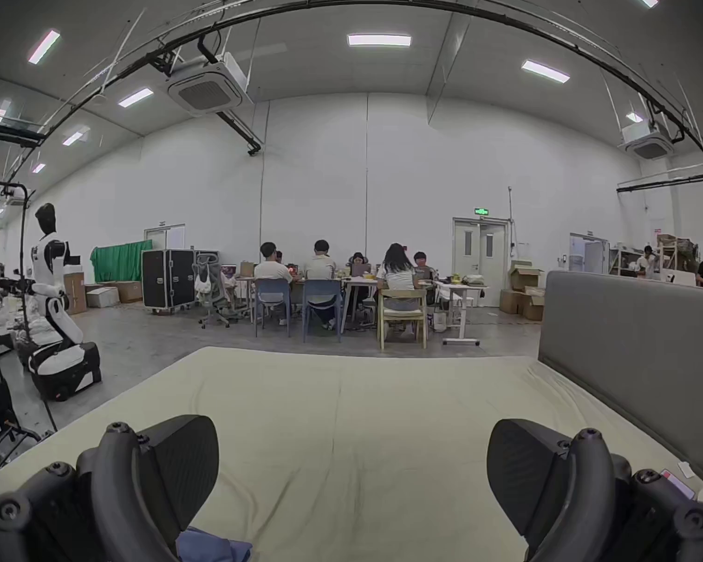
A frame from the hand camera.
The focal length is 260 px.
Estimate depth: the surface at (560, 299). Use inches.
about 43 inches
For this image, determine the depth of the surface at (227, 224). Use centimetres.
about 625 centimetres
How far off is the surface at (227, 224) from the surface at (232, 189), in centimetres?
about 95 centimetres
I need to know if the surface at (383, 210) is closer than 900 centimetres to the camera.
yes
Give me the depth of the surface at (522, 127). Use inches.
about 217 inches
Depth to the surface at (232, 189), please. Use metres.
about 6.18 metres
